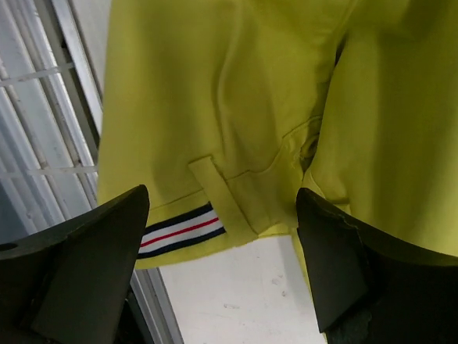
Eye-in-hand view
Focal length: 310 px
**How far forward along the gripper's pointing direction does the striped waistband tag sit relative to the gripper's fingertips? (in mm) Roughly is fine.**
5

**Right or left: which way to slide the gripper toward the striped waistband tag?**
left

